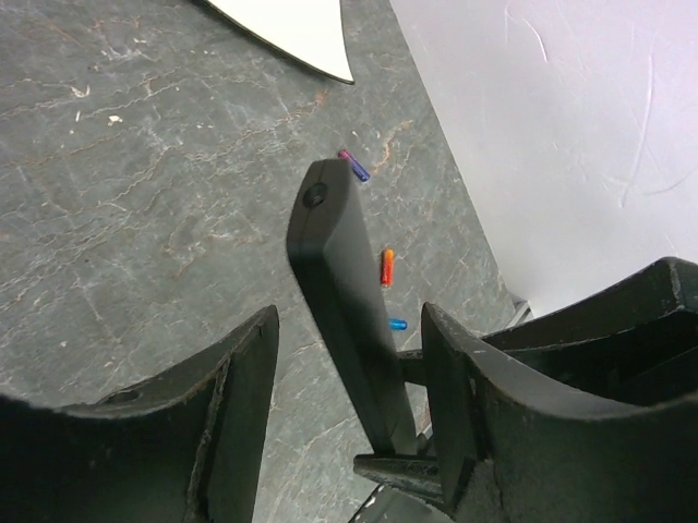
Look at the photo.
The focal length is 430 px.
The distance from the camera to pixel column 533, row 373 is 92 mm.
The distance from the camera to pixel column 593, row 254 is 643 mm.
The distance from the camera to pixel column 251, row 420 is 107 mm.
